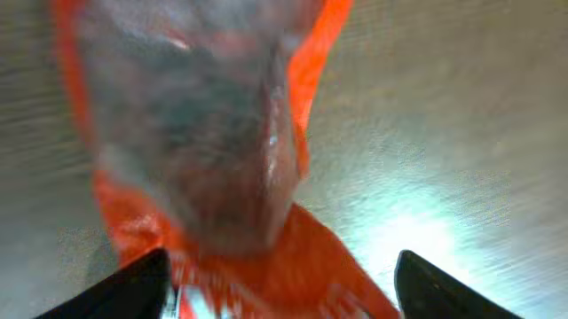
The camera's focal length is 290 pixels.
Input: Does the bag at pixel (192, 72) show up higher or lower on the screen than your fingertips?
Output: higher
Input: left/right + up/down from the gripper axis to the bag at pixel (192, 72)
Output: 3.5 centimeters to the left; 5.5 centimeters up
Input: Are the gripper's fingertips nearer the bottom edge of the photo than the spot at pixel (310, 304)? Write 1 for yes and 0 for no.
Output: 0
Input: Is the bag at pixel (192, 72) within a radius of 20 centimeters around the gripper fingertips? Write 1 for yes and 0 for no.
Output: 1
